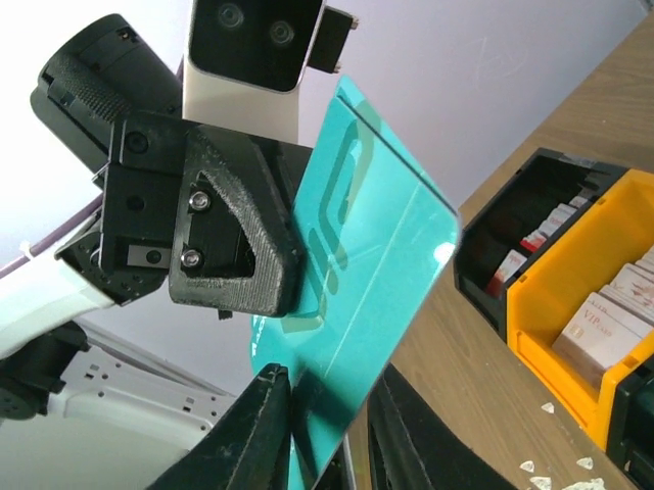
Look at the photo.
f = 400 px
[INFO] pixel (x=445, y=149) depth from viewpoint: 642 mm.
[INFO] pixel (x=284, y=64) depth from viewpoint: 150 mm.
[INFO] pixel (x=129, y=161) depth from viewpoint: 138 mm.
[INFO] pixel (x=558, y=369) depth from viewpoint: 314 mm.
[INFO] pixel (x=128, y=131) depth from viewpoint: 134 mm.
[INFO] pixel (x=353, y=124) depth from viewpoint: 76 mm.
